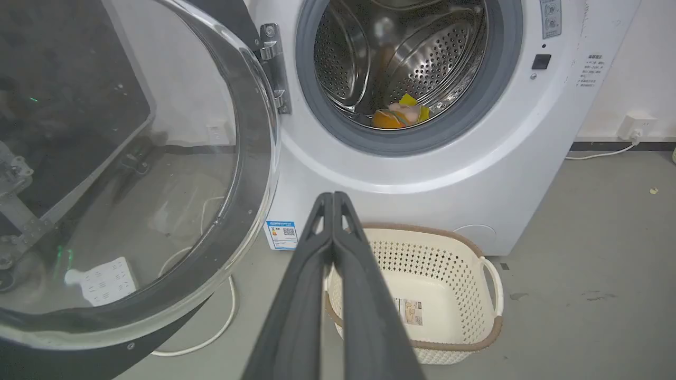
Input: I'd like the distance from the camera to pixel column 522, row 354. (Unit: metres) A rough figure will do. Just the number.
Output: 0.50
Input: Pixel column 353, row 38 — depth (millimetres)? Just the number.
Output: 719
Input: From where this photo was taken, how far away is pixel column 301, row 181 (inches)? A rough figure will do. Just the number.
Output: 21
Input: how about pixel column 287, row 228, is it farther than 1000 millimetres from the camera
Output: no
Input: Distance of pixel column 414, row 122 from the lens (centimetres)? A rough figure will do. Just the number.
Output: 66
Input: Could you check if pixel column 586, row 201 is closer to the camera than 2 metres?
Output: yes
